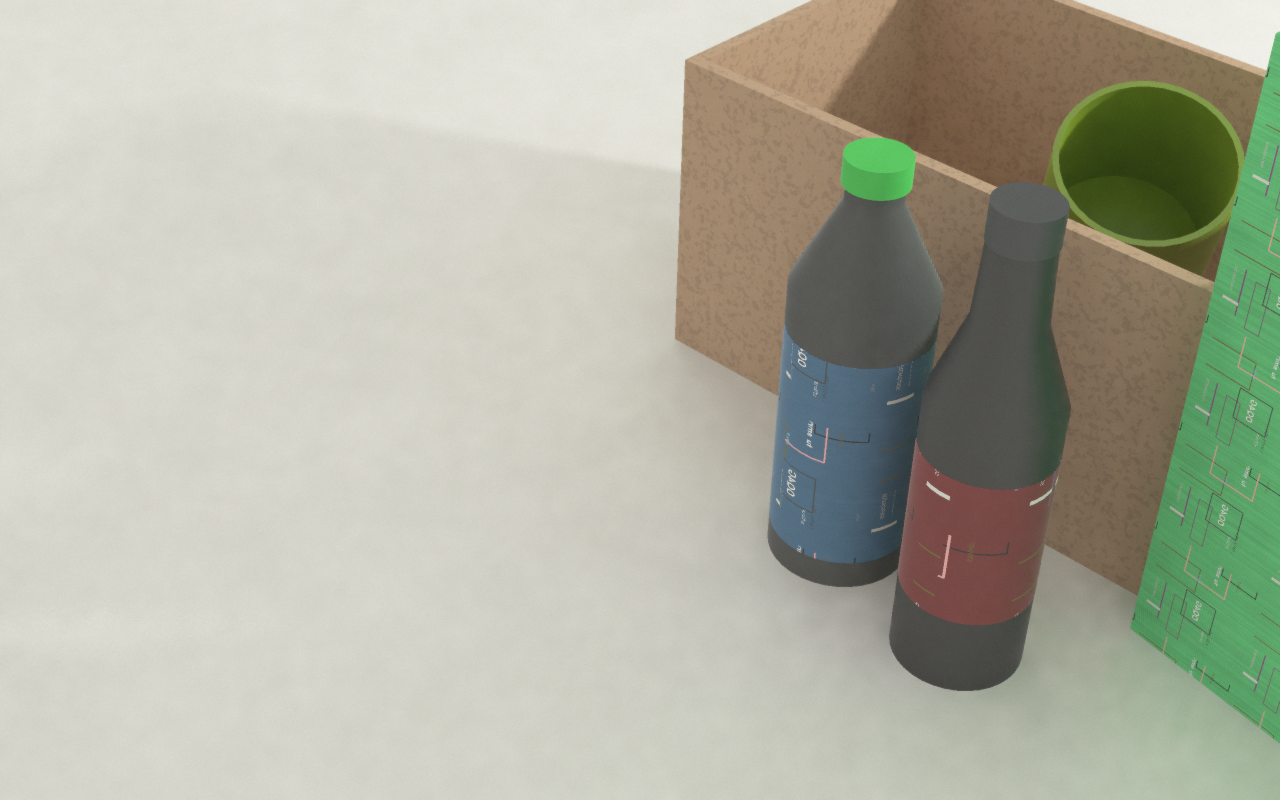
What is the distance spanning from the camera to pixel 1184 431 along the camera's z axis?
77.4cm

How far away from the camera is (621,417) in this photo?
967 mm

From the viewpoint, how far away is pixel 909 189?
767mm

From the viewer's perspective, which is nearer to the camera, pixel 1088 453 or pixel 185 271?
pixel 1088 453

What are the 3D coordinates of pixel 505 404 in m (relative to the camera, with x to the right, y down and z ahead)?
(-0.071, 0.002, 0.974)

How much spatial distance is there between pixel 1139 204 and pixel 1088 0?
1.640ft

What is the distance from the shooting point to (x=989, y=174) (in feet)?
3.505

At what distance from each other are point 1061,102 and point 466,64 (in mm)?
451

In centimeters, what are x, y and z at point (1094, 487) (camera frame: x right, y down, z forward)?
(21.0, 4.0, 85.4)

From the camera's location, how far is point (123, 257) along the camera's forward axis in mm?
1080

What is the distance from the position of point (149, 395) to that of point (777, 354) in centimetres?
33.1

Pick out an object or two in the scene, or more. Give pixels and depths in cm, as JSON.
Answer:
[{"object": "bottle", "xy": [986, 459], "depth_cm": 73.6}]

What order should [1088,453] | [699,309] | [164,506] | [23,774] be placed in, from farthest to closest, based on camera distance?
[699,309], [164,506], [1088,453], [23,774]

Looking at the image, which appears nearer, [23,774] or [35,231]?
[23,774]

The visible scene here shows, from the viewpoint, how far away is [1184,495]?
0.787 meters

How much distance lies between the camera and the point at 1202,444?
76.8 centimetres

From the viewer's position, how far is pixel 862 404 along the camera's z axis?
80.1cm

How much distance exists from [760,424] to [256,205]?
365 mm
